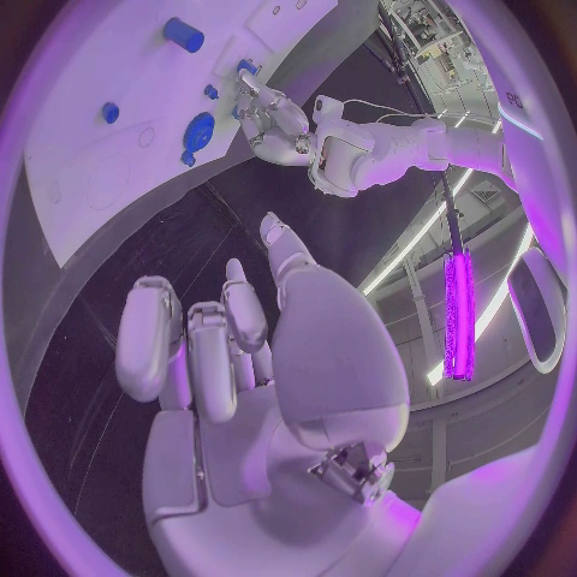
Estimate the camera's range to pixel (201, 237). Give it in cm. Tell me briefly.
Roughly 76.7cm from the viewpoint.
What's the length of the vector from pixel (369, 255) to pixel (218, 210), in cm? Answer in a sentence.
It comes to 116.9cm.
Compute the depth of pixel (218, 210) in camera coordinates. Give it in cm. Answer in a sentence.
The depth is 83.4cm.
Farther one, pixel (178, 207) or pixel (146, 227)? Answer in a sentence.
Pixel (178, 207) is more distant.
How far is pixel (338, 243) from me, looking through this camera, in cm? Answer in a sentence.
The camera is 117.5cm from pixel (338, 243).
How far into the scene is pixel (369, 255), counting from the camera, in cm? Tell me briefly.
Looks like 124.0cm.
